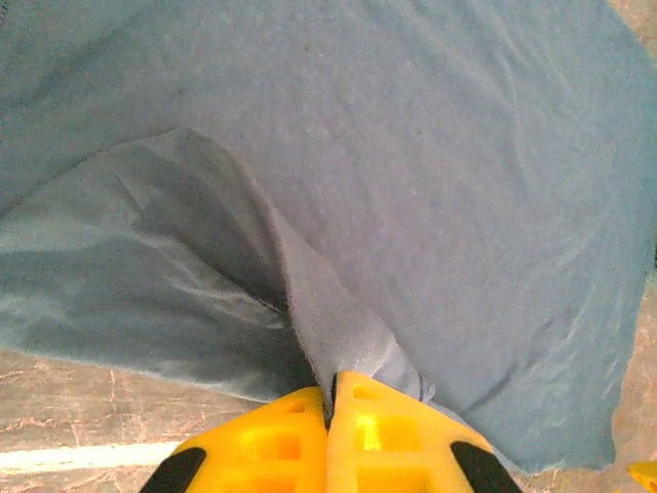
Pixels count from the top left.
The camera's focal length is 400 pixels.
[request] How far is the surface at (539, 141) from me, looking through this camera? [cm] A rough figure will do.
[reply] Close to 34 cm.
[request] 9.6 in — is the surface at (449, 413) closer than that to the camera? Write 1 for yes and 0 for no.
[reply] 0
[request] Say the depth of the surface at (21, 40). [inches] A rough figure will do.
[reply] The camera is 6 in from the surface at (21, 40).
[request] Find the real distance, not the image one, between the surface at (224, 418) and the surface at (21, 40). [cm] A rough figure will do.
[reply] Just about 19 cm.
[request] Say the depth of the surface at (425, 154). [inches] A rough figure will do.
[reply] I'd estimate 11 in.
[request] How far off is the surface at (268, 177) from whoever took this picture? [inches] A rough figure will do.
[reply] The depth is 8 in.
